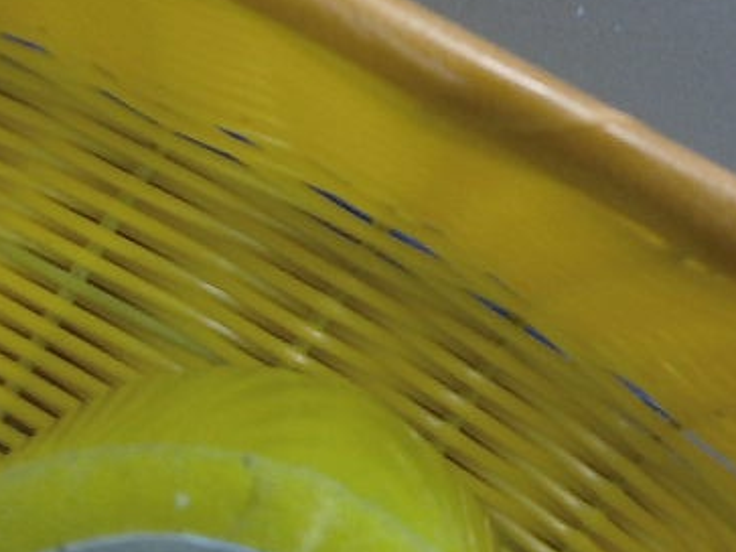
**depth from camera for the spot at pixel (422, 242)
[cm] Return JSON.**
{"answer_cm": 16.8}

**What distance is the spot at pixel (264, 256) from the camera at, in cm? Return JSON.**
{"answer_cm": 17.5}

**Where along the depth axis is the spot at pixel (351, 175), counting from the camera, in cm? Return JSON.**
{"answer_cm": 16.0}

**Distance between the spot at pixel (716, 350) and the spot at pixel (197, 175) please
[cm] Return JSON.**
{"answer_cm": 9.5}

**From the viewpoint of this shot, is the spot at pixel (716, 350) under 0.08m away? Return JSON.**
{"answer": false}

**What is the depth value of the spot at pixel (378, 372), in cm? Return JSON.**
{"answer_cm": 17.5}

